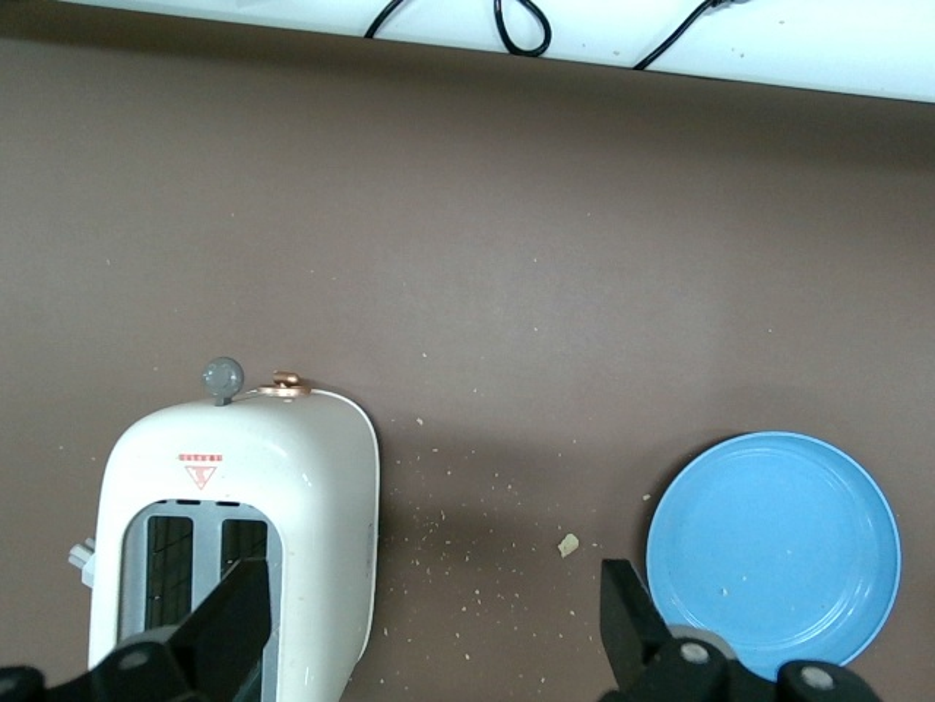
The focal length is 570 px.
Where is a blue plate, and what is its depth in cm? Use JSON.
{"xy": [775, 547], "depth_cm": 45.9}
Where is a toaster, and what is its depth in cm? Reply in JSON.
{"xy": [231, 476], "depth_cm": 30.8}
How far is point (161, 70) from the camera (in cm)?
47.7
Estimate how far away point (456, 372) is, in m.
0.470
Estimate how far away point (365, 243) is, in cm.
47.3
